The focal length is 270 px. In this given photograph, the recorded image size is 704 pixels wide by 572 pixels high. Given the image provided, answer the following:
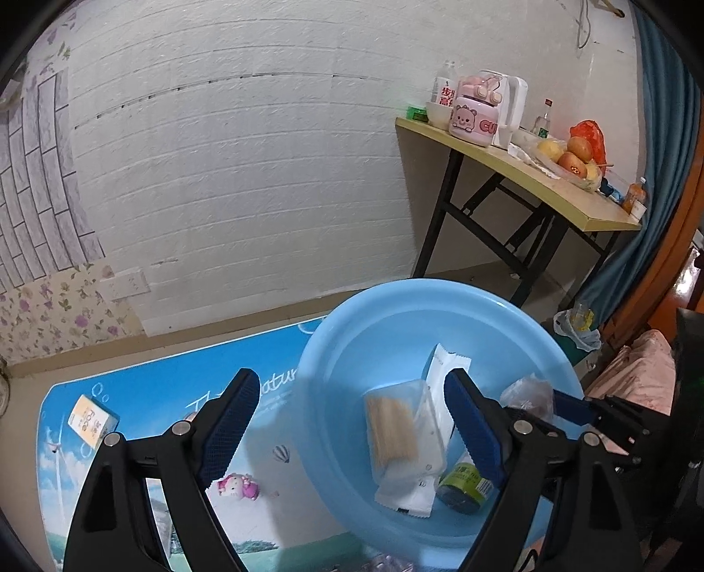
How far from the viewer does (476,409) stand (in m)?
0.081

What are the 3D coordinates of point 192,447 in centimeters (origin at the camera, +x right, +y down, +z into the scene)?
(-4.8, 4.5, 6.3)

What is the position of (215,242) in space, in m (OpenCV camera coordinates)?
(-0.393, -0.161, 0.702)

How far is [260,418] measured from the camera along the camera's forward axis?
236 millimetres

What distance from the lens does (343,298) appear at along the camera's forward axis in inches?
42.63

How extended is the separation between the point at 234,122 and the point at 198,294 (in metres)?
0.543

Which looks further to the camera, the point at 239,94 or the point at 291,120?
the point at 291,120

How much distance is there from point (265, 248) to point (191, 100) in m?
0.491

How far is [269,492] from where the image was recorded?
0.604ft

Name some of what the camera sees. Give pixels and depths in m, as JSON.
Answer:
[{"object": "table", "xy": [145, 396], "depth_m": 0.224}]

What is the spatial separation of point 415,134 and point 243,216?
562 millimetres

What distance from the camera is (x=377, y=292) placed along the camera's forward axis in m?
0.247

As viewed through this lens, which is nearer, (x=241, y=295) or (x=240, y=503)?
(x=240, y=503)

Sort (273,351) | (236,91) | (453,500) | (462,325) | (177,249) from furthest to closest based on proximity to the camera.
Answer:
(177,249) → (236,91) → (273,351) → (462,325) → (453,500)

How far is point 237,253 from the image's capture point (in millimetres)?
760

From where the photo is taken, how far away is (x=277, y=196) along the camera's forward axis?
68.9 cm

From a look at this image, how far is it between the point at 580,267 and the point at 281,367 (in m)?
1.650

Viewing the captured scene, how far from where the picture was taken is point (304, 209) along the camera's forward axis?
75.1cm
